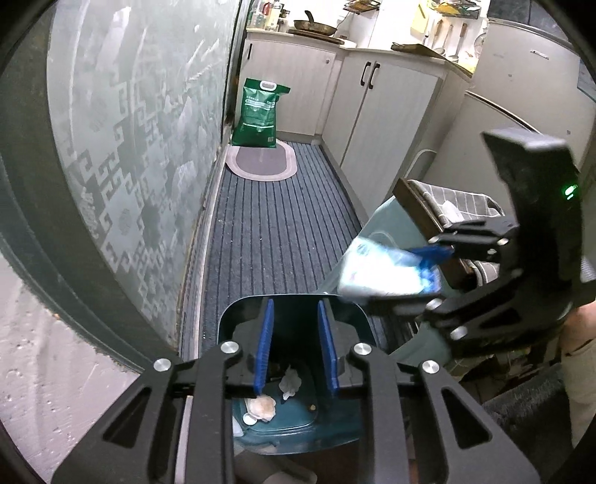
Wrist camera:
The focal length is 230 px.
Operator: Please tell me whether the point at (265, 438) or the point at (424, 138) is farther from the camera.
Robot: point at (424, 138)
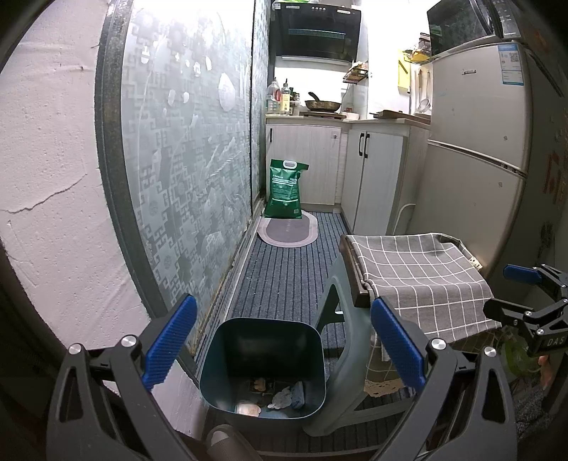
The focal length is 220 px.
Operator: Please tell me whether the point at (413, 359) or the point at (134, 189) is farther from the camera.
Robot: point at (134, 189)
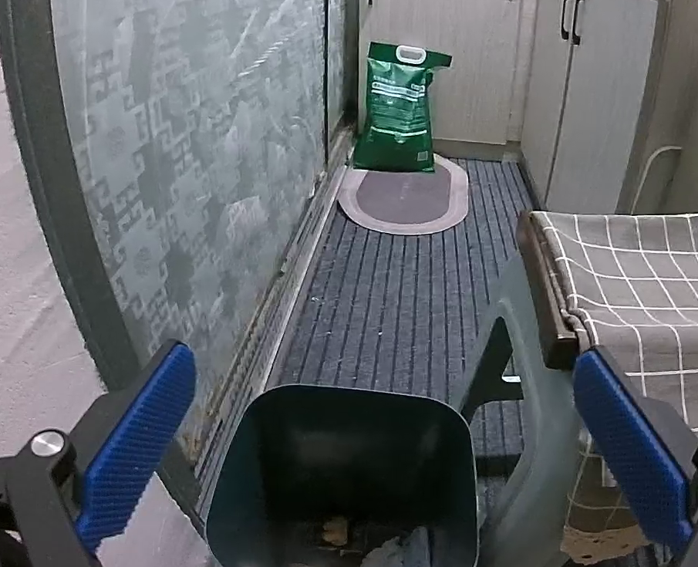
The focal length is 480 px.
Operator: Please tell me whether the point at (591, 244) or the point at (424, 52) is farther from the camera.
Robot: point at (424, 52)
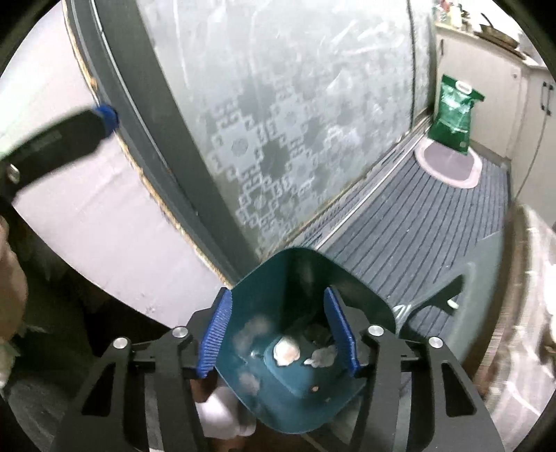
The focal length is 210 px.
Operator: Please tell me whether the point at (443, 231) or the point at (122, 343) is farther from the camera.
Robot: point at (443, 231)
